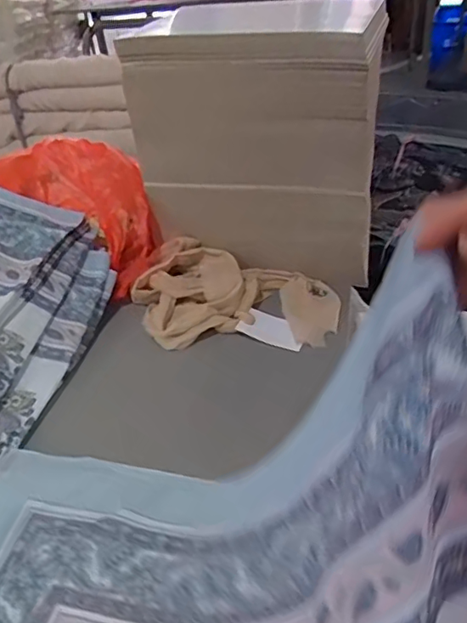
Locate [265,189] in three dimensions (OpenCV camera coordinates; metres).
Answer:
(0.038, -0.146, 0.650)

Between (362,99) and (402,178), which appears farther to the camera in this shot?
(402,178)

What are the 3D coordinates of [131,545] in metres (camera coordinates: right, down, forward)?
(-0.083, 0.190, 0.450)

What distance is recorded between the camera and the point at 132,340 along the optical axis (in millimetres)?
721

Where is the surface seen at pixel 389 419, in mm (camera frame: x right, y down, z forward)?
(74, 51, 261)

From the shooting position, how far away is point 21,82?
52.73 inches

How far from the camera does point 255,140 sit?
69.3 centimetres

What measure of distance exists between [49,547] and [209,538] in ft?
0.427

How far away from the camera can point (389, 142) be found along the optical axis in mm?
1843

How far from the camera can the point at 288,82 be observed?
594 millimetres

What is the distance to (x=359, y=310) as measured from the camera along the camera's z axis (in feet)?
2.538

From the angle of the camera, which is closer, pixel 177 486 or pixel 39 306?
pixel 177 486

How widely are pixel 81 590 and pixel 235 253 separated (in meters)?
0.434

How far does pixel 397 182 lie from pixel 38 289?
4.173ft

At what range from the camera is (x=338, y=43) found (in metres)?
0.543

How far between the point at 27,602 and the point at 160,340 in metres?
0.301

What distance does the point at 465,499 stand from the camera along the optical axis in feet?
0.622

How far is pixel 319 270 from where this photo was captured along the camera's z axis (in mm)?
714

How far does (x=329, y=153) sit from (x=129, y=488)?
454 mm

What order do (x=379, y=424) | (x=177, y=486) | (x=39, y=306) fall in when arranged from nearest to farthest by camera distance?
1. (x=379, y=424)
2. (x=177, y=486)
3. (x=39, y=306)

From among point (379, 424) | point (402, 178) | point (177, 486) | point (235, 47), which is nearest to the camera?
point (379, 424)

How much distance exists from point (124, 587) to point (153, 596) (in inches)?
0.97

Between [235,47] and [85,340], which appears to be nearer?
[235,47]
